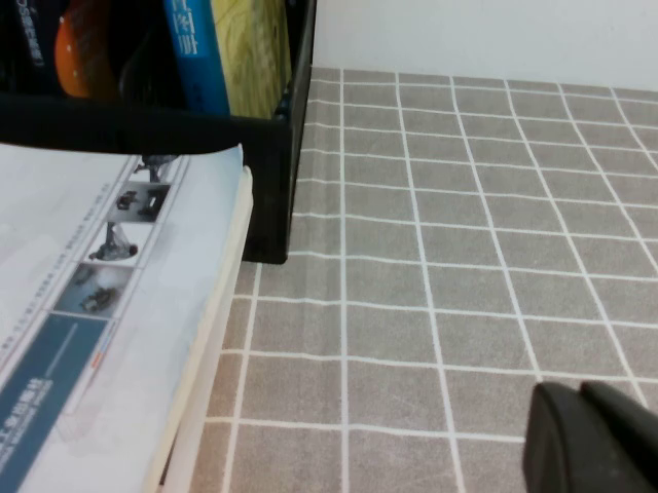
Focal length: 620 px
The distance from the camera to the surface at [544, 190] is 44.1 cm.
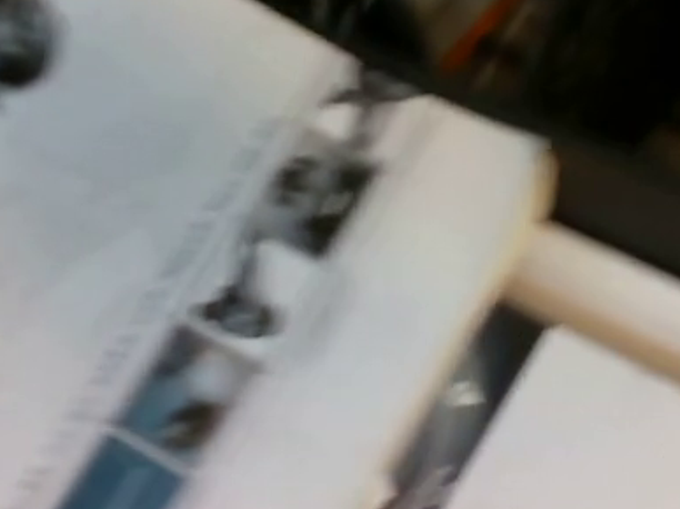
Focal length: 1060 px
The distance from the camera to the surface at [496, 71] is 33.2 cm.
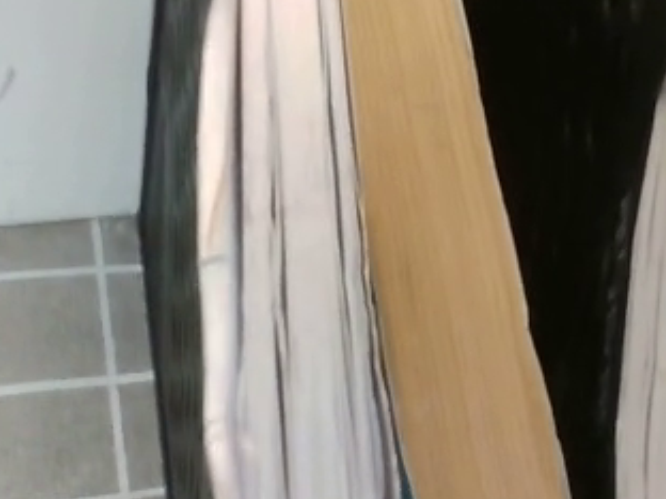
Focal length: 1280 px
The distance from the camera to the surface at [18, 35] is 38.2 cm.
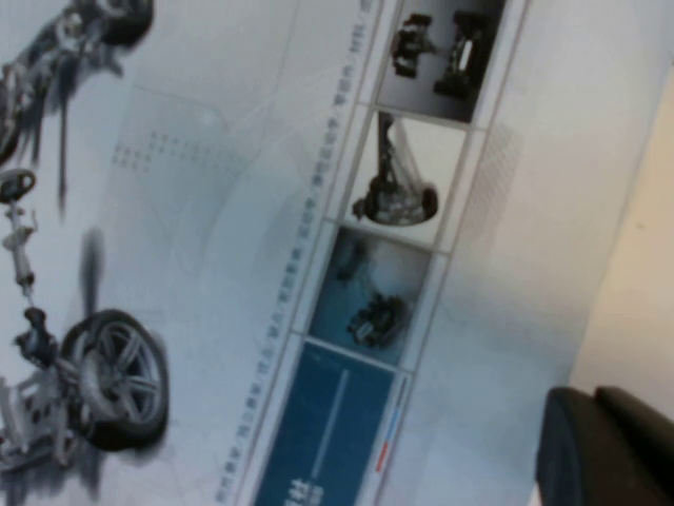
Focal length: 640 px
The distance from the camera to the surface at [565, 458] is 10.1 cm.
